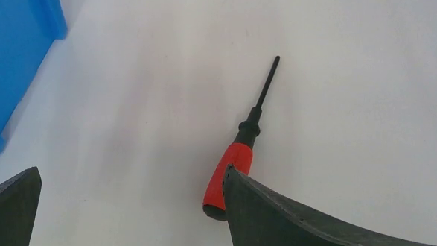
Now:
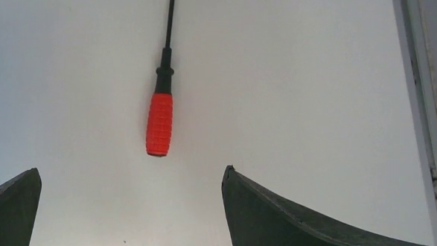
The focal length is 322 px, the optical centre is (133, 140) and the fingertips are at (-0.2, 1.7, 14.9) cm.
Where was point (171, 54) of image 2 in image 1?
[261, 115]
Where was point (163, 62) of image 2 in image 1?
[250, 117]
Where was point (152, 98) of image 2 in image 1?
[226, 150]
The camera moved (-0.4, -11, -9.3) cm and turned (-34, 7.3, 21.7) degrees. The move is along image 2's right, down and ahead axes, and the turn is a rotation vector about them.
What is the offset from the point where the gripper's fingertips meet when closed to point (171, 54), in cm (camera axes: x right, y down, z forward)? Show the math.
Same point in image 1: (261, 115)
Lens distortion: small
With the camera's turn undone = (261, 115) rotated by (34, -7.3, -21.7) degrees = (182, -161)
Shift in y = -161 − 54 = -215 px
Pixels from centre = -161 − 140 = -301 px
Depth = (focal length × move down − pixels from centre × move ahead) / shift = (322 × (-11) − (-301) × (-9.3)) / (-215) = (-3542 − 2799.3) / (-215) = -6341.3 / (-215) = 29.5 cm
Right of the camera = (x − centre x) × depth / focal length = (171 − 133) × 29.5 / 322 = 3.5 cm
Down from the camera = (y − centre y) × depth / focal length = (54 − 140) × 29.5 / 322 = -7.9 cm
Offset = (right, down, depth) − fingertips = (3.5, -7.9, 29.5) − (-0.2, 1.7, 14.9) = (3.7, -9.6, 14.6) cm
Would the fingertips close on that exact spot? no
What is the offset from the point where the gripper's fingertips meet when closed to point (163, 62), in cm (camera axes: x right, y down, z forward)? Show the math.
Same point in image 1: (250, 117)
Lens distortion: small
With the camera's turn undone = (250, 117) rotated by (34, -7.3, -21.7) degrees = (169, -153)
Shift in y = -153 − 62 = -215 px
Pixels from centre = -153 − 140 = -293 px
Depth = (focal length × move down − pixels from centre × move ahead) / shift = (322 × (-11) − (-293) × (-9.3)) / (-215) = (-3542 − 2724.9) / (-215) = -6266.9 / (-215) = 29.1 cm
Right of the camera = (x − centre x) × depth / focal length = (163 − 133) × 29.1 / 322 = 2.7 cm
Down from the camera = (y − centre y) × depth / focal length = (62 − 140) × 29.1 / 322 = -7.0 cm
Offset = (right, down, depth) − fingertips = (2.7, -7.0, 29.1) − (-0.2, 1.7, 14.9) = (2.9, -8.7, 14.2) cm
Would the fingertips close on that exact spot? no
